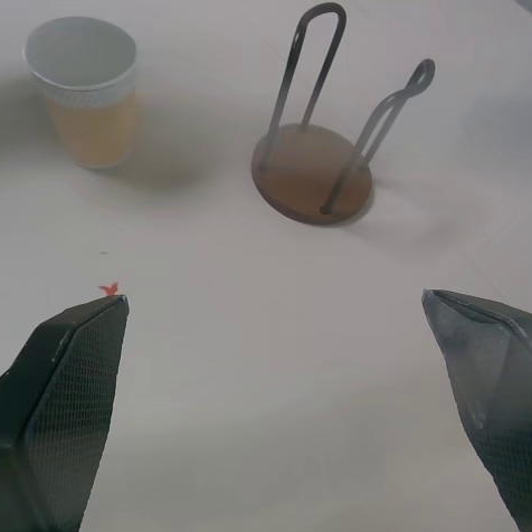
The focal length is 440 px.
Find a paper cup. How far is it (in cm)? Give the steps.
Position in the image: (79, 58)
Edges: (40, 92), (133, 92)
Size in the image = 133 - 40 = 93 px
Actual size ≈ 6.0 cm
Depth = focal length * actual size / size in the image = 440 * 6.0 / 93 = 28.4 cm
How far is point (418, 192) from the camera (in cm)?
39.8
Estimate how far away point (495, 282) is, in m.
0.371
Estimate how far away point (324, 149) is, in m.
0.396
